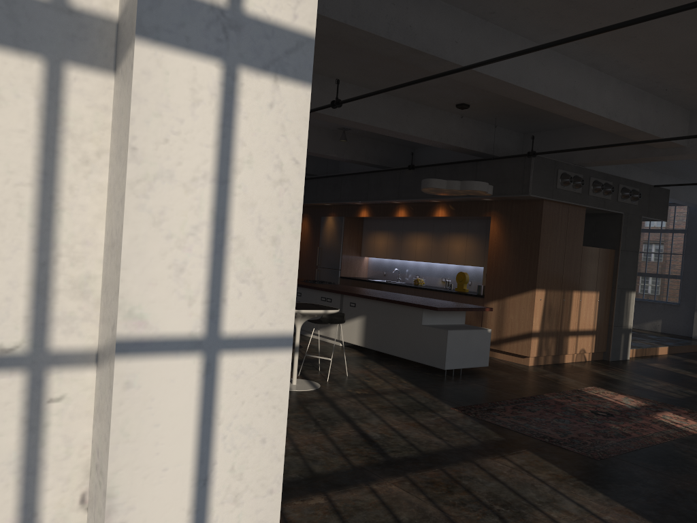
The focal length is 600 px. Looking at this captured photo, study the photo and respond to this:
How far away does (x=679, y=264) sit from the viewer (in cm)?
1709

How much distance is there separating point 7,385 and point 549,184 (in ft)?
30.3

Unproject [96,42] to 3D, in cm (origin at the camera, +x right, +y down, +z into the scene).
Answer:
(-58, -48, 125)

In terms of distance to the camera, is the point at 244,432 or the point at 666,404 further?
the point at 666,404

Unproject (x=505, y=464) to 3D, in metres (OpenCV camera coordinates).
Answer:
(1.07, 1.55, 4.91)

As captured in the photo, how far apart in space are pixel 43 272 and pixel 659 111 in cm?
834

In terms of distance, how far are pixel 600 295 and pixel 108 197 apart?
10.7m

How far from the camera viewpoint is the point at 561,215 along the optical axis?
9997 mm

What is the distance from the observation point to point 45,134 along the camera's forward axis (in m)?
1.21

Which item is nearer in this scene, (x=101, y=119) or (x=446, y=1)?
(x=101, y=119)

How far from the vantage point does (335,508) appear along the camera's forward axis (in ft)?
12.6

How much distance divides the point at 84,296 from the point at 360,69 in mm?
6999

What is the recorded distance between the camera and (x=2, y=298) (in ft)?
3.88

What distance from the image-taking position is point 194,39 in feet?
4.08

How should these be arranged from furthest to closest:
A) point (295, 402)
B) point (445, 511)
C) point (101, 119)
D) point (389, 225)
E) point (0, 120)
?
point (389, 225) → point (295, 402) → point (445, 511) → point (101, 119) → point (0, 120)

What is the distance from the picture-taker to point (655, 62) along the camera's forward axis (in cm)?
664

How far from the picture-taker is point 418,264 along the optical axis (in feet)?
43.1

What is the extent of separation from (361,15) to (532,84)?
88.7 inches

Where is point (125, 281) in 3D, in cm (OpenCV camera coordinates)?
(-49, 1, 119)

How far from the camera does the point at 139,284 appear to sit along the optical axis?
1.21 metres

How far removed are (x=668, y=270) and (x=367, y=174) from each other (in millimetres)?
10009

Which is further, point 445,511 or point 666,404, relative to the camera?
point 666,404

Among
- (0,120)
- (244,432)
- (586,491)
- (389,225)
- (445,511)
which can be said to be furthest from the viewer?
(389,225)
